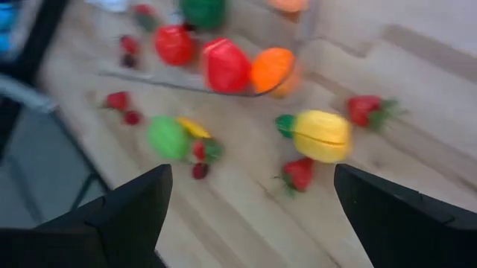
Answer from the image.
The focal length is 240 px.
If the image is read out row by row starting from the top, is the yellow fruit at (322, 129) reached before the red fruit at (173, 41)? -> No
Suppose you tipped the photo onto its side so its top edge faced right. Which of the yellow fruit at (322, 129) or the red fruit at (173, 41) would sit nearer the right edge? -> The red fruit
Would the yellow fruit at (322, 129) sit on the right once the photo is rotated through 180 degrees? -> No
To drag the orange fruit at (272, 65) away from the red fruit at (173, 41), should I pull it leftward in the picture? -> No
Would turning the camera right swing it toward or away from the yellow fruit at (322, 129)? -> Toward
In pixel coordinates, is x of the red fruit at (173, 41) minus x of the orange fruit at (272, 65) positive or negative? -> Negative
